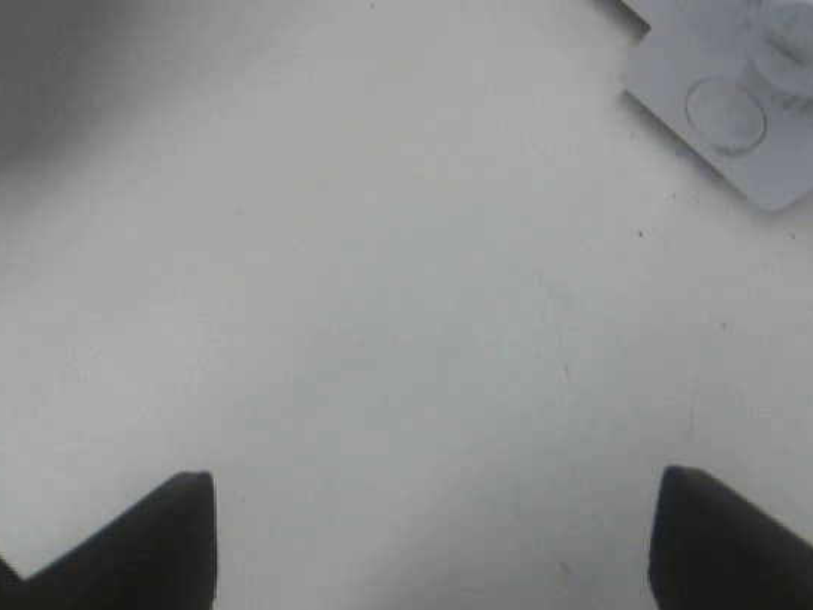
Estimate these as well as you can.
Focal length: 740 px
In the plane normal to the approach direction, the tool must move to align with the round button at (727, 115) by 4.9 inches to the right and 1.7 inches up.
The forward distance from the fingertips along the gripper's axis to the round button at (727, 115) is 8.6 inches.
